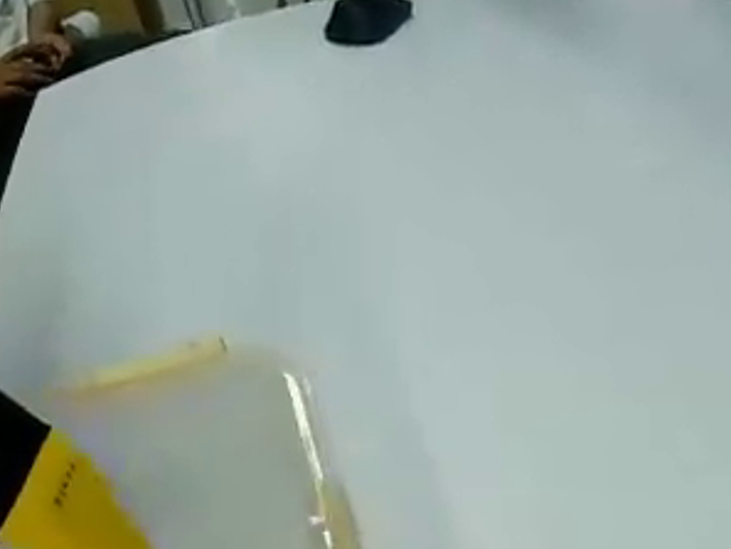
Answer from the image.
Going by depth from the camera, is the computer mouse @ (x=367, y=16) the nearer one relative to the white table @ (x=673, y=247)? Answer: No
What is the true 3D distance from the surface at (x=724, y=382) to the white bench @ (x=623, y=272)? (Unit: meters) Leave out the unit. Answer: 0.088
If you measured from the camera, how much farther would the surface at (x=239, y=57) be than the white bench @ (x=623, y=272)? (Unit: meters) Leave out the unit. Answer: 0.175
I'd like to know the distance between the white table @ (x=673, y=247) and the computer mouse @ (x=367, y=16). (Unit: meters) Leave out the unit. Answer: 0.326
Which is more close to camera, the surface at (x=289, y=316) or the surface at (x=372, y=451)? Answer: surface at (x=372, y=451)
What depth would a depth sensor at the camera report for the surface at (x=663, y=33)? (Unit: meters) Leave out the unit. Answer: 0.482
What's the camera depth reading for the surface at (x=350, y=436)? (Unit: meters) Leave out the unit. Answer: 0.227
